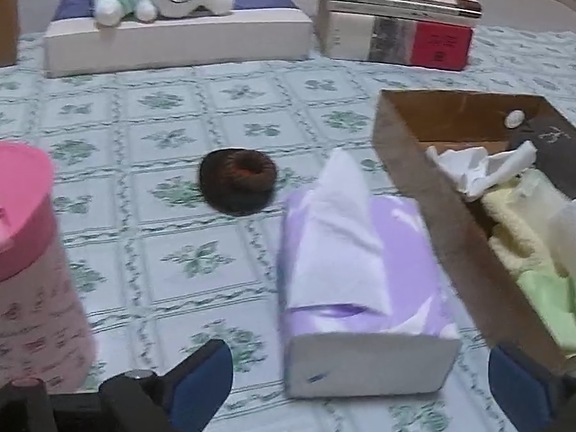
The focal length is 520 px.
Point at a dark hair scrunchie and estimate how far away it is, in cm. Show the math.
Location: (238, 180)
Opposite edges: (197, 182), (276, 182)
Apparent size = 276 - 197 = 79 px
Physical size ≈ 7.0 cm
Distance from the camera = focal length × physical size / apparent size = 520 × 7.0 / 79 = 46.1 cm
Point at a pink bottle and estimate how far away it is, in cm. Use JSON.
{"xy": [4, 261], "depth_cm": 19.9}
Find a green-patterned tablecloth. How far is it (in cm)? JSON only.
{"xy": [111, 116], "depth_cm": 50.7}
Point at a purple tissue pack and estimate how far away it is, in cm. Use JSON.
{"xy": [368, 284], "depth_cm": 29.2}
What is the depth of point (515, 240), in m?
0.399
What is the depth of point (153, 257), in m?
0.374
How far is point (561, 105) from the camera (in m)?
0.749
